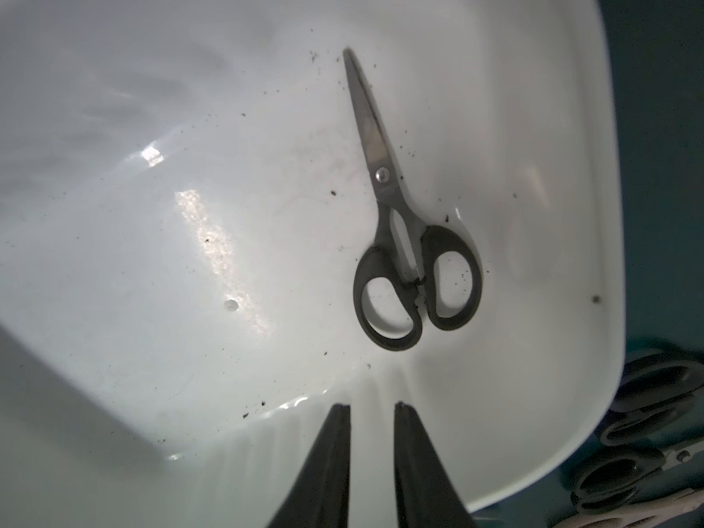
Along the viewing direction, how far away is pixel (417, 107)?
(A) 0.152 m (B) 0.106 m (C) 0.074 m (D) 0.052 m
(B) 0.106 m
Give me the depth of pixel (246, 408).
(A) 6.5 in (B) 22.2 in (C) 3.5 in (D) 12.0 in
(A) 6.5 in
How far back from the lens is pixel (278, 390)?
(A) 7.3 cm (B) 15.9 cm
(B) 15.9 cm
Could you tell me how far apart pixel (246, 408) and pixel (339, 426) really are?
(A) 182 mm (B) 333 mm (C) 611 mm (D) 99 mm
(D) 99 mm
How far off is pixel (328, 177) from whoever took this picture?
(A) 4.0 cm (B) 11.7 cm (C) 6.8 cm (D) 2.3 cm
(B) 11.7 cm
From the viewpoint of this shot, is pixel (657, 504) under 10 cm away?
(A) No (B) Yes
(A) No
